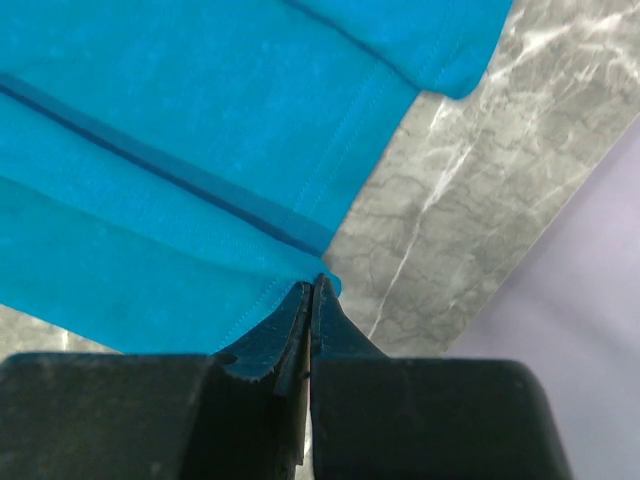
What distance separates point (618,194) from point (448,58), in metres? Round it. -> 0.11
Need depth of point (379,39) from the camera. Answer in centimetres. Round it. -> 13
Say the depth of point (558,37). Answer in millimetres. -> 150
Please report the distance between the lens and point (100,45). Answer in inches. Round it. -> 5
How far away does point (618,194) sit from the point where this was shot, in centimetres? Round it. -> 18
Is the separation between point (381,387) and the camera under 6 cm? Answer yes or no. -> Yes
